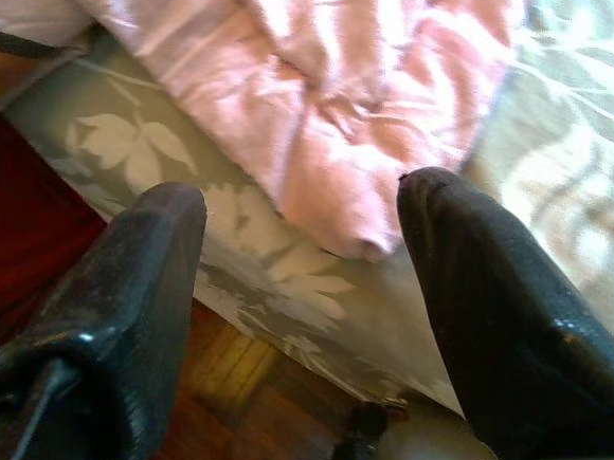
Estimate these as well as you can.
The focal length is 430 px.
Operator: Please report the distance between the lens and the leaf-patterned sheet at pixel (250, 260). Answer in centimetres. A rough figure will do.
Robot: about 22 cm
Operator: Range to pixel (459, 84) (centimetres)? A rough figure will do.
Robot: about 18 cm
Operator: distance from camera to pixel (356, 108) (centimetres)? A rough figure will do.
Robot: about 18 cm
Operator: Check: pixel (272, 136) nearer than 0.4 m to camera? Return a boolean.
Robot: true
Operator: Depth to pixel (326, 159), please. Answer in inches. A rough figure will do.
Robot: about 7 in
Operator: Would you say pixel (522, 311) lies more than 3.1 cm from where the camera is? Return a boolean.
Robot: true
